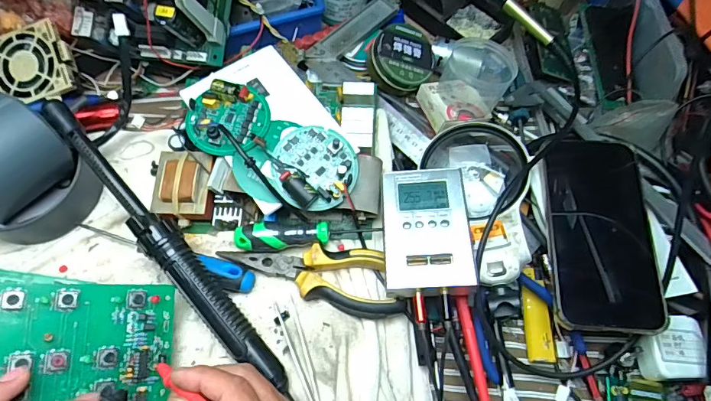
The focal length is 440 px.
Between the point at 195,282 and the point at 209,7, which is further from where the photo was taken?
the point at 209,7

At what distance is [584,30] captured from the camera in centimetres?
46.0

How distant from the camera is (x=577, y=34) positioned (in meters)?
0.477

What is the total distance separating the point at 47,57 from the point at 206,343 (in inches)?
11.37

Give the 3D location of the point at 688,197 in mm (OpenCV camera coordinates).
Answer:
(279, -3, 371)

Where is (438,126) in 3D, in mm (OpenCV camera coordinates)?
(81, -72, 430)

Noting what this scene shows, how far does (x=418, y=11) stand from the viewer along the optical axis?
1.634 ft

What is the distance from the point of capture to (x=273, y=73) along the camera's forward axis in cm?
40.7

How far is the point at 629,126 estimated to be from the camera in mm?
399

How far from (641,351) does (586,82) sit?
0.852ft

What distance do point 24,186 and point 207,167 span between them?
0.139m

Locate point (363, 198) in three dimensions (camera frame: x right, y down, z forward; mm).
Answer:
(7, -2, 372)

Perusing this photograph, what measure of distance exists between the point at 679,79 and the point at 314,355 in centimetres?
36.5

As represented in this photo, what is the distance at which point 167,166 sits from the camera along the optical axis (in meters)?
0.377

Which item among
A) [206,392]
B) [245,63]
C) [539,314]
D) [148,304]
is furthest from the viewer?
[245,63]

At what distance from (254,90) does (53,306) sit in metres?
0.224

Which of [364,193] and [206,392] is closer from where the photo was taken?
[206,392]

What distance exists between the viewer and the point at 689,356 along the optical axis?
34.0cm

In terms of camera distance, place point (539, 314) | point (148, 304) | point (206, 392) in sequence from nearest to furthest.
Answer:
point (206, 392)
point (148, 304)
point (539, 314)

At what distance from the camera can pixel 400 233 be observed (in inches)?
13.71

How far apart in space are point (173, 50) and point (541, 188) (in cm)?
36.1

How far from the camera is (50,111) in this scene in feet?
1.173

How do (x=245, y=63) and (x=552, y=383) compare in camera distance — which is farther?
(x=245, y=63)
